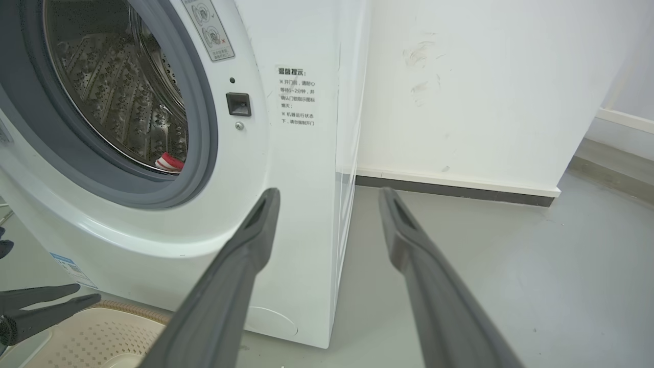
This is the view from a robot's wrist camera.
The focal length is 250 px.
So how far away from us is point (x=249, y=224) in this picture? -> It's roughly 0.091 metres from the lens.
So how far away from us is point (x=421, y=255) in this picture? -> It's roughly 0.077 metres from the lens.
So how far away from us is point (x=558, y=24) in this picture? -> It's roughly 0.593 metres from the lens.
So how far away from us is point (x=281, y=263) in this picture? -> It's roughly 0.346 metres from the lens.
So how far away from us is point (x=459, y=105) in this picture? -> It's roughly 0.748 metres from the lens.
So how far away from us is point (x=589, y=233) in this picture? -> It's roughly 0.756 metres from the lens.
